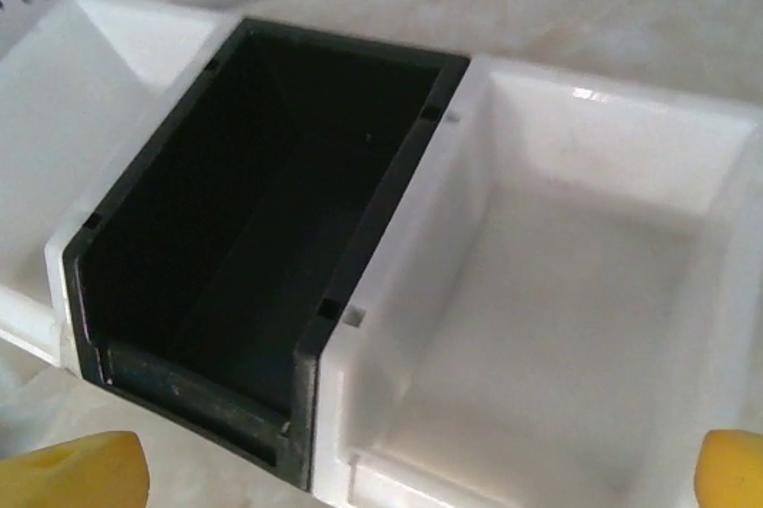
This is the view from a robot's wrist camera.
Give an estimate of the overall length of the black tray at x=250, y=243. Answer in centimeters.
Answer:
18.1
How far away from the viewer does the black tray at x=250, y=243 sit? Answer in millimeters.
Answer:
299
